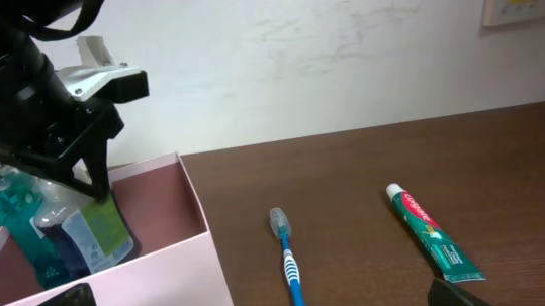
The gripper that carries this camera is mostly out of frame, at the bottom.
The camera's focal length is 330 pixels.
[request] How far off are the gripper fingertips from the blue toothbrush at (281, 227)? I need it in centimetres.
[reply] 27.3 cm
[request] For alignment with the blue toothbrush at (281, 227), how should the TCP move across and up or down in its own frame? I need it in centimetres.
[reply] right by 3.0 cm, down by 12.8 cm
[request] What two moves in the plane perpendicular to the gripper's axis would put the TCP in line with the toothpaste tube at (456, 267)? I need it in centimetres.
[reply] right by 17.7 cm, down by 11.6 cm
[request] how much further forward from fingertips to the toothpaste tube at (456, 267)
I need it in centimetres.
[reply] 15.6 cm
